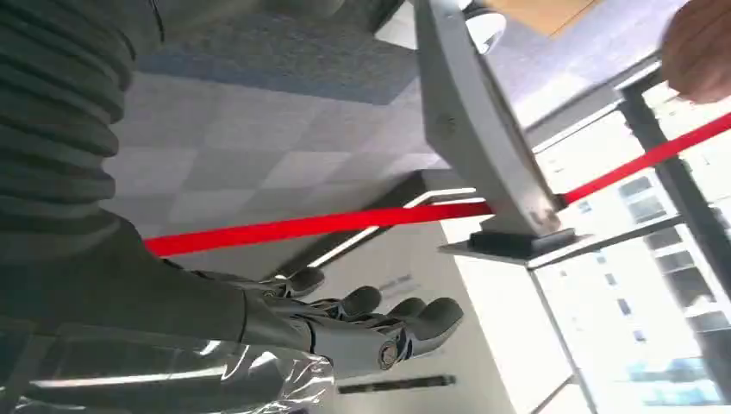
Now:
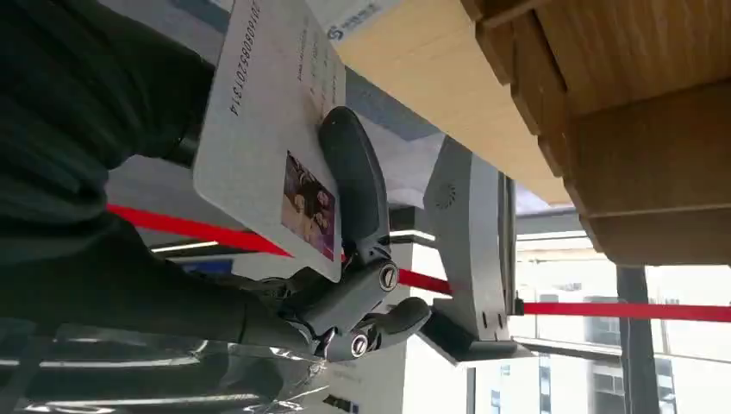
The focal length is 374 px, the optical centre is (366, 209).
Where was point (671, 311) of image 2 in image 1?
[709, 128]
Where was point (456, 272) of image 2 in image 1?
[490, 191]
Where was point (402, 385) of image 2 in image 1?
[483, 336]
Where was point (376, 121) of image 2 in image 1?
[346, 98]
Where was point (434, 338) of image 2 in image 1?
[496, 254]
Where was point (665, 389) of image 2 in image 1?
out of view
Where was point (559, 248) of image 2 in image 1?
[571, 145]
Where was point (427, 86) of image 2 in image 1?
out of view
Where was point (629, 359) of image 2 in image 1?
[686, 215]
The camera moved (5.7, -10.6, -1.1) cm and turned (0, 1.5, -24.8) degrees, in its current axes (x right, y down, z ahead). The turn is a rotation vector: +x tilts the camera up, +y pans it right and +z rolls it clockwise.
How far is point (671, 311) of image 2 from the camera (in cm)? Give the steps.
Same point in image 1: (709, 128)
Lens distortion: small
Corrected for the turn = (709, 128) rotated by (0, -1.5, 24.8) degrees = (694, 276)
Shift in y = 276 - 311 = -35 px
Pixels from centre = 276 - 209 = 67 px
Depth = (focal length × move down - pixels from centre × move ahead) / shift = (374 × (-10.6) - 67 × (-1.1)) / (-35) = (-3964.4 - (-73.7)) / (-35) = -3890.7 / (-35) = 111.2 cm
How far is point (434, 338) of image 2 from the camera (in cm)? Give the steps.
Same point in image 1: (496, 254)
Lens distortion: small
Corrected for the turn = (496, 254) rotated by (0, -1.5, 24.8) degrees = (455, 302)
Shift in y = 302 - 338 = -36 px
Pixels from centre = 302 - 209 = 93 px
Depth = (focal length × move down - pixels from centre × move ahead) / shift = (374 × (-10.6) - 93 × (-1.1)) / (-36) = (-3964.4 - (-102.3)) / (-36) = -3862.1 / (-36) = 107.3 cm
